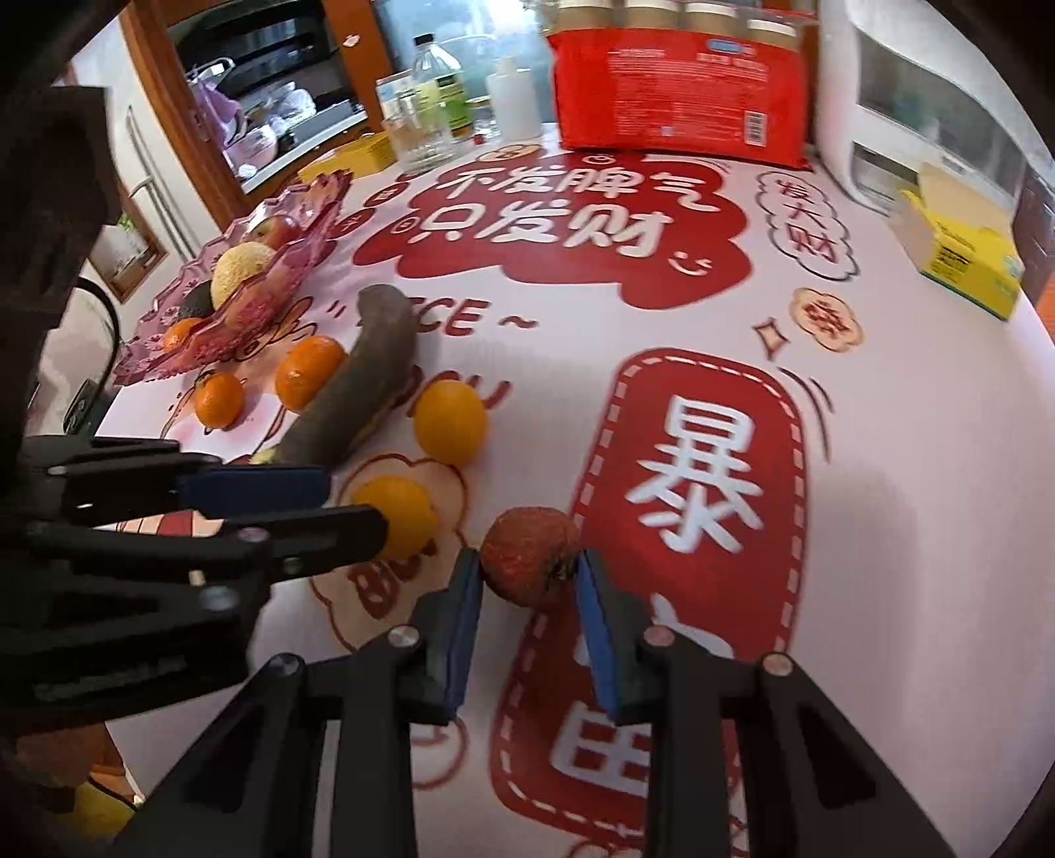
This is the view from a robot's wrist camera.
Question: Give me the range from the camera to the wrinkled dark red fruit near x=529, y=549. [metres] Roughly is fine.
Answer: Estimated at 0.11 metres.

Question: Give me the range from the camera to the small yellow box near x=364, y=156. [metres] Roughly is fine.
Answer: Estimated at 0.44 metres.

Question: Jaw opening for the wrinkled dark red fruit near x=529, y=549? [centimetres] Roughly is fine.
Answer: Best guess: 3 centimetres.

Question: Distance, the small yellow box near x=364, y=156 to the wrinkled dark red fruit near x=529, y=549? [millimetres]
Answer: roughly 620 millimetres

